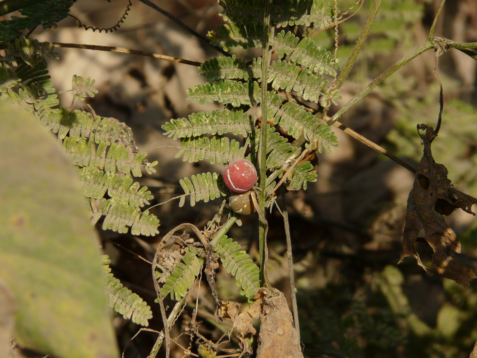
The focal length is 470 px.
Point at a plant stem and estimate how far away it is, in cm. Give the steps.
Location: (290, 261)
Endpoints: (283, 185), (298, 339)
Span in the image = sqrt((298 - 283)**2 + (339 - 185)**2) = 155 px
Actual span ~ 8.6 cm
Distance = focal length * actual span / span in the image = 470 * 8.6 / 155 = 26.1 cm
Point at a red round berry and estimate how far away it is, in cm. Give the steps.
Location: (239, 176)
Endpoints: (223, 183), (254, 168)
Span in the image = sqrt((254 - 223)**2 + (183 - 168)**2) = 34 px
Actual span ~ 1.7 cm
Distance = focal length * actual span / span in the image = 470 * 1.7 / 34 = 23.5 cm
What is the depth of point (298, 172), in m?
0.247
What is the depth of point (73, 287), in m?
0.153
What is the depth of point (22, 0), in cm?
24.8
